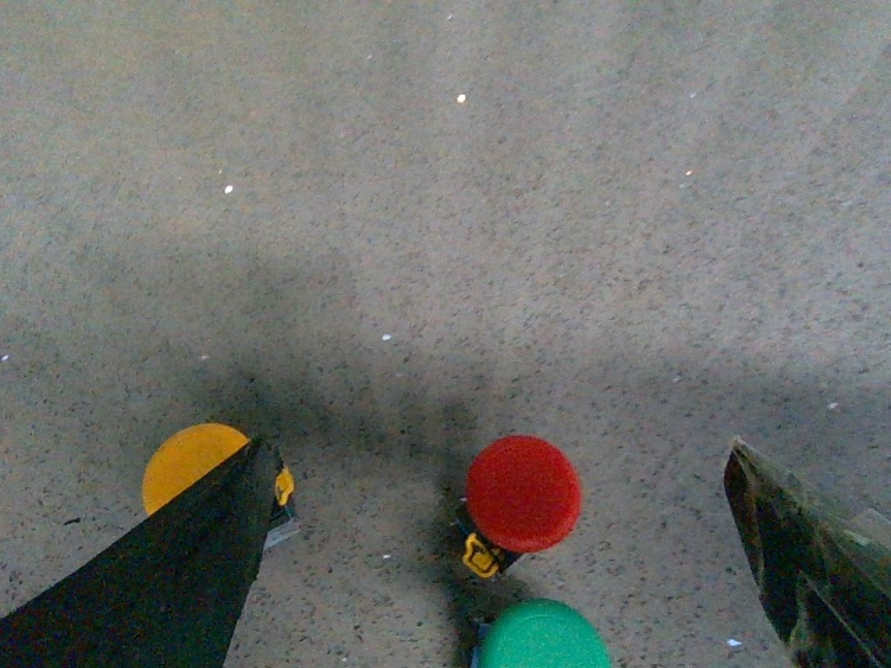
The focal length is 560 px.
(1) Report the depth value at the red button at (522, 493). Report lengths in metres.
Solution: 0.171
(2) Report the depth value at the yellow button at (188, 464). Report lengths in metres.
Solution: 0.182
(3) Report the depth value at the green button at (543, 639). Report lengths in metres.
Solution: 0.150
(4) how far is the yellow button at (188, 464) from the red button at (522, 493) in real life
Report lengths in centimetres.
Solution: 10.9
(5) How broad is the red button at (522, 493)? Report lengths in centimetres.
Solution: 3.6
